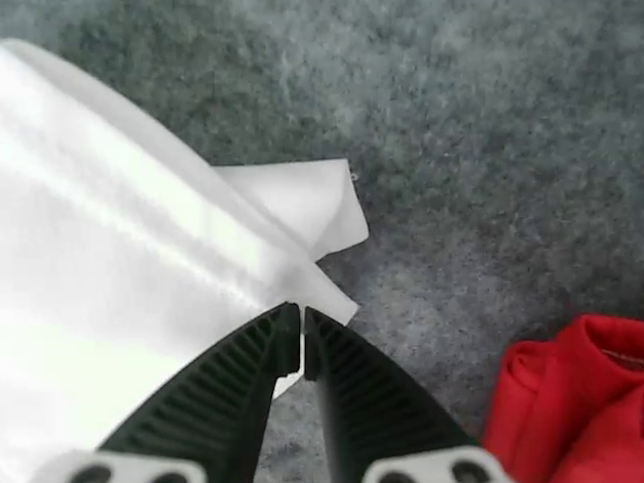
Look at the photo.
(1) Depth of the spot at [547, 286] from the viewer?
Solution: Approx. 6 in
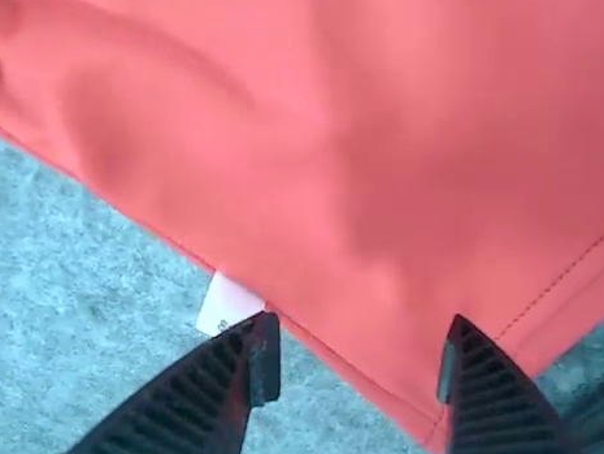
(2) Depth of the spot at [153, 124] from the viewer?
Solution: Approx. 6 in
